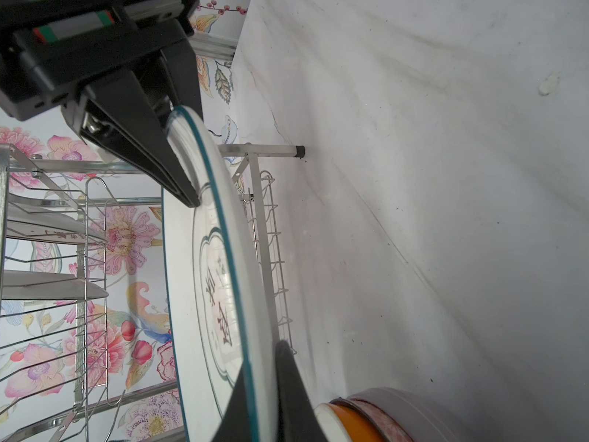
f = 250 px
Query: Give the 3D distance separating the point at (352, 50) and the point at (228, 70).
Result: 23 in
Query: Depth of the point at (425, 342) from the viewer?
Result: 8 in
Query: What is the Euclidean distance between the point at (113, 30) and the point at (334, 85)?
Result: 9 in
Query: The point at (113, 30) — depth?
Result: 4 in
Query: Say the depth of the point at (490, 313).
Result: 7 in
Query: If I drew a straight line from the point at (490, 313) to the point at (183, 365), how long would it be?
Result: 9 in
Query: distance camera the point at (334, 85)
Result: 11 in
